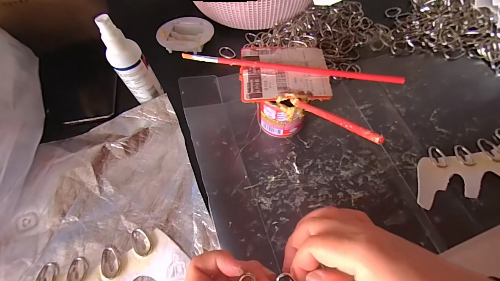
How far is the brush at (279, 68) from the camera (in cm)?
30.2
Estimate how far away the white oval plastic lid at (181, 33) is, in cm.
41.7
